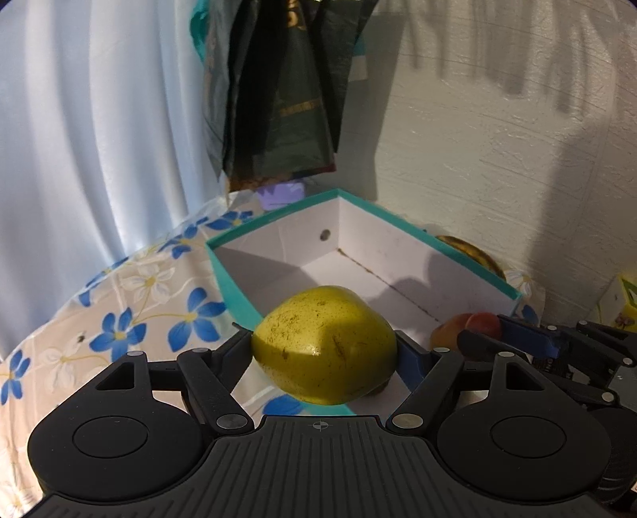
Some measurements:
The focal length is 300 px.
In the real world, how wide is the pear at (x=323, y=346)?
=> 0.052 meters wide.
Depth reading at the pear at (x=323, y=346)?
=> Close to 0.111 meters.
